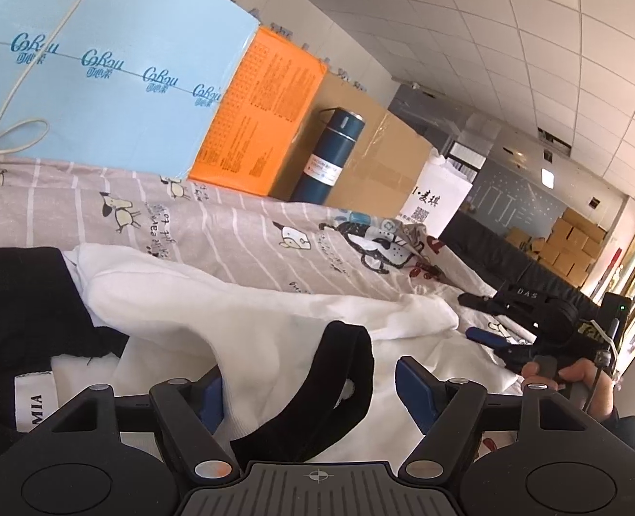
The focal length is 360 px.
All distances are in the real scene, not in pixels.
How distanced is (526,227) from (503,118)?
2144mm

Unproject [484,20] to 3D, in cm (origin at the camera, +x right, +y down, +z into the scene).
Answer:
(151.1, -219.9, 252.1)

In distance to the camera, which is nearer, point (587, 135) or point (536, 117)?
point (587, 135)

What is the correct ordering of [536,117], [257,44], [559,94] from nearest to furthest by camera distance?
[257,44] < [559,94] < [536,117]

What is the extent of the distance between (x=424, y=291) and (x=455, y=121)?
20.982 ft

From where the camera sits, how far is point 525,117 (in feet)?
13.642

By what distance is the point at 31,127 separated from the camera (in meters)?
0.268

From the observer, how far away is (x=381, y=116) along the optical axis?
2.516 ft

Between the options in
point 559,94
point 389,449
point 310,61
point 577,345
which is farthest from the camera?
point 559,94

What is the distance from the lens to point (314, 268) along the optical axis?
0.439 m

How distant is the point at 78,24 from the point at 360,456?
0.446m

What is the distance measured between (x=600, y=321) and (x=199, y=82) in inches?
21.65

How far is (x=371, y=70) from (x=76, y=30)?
20.228 feet

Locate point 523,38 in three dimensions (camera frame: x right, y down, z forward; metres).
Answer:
(1.824, -1.994, 2.389)

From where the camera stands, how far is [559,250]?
3526 mm

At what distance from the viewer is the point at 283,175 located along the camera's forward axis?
70.0 centimetres

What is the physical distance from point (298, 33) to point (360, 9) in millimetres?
978

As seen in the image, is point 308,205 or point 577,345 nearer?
point 577,345

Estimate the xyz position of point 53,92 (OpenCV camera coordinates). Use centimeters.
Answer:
(-27.2, -17.6, 27.0)

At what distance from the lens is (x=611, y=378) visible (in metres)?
0.235

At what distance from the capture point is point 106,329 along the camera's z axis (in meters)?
0.170

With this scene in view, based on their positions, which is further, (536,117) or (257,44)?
(536,117)

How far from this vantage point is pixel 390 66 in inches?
215.79
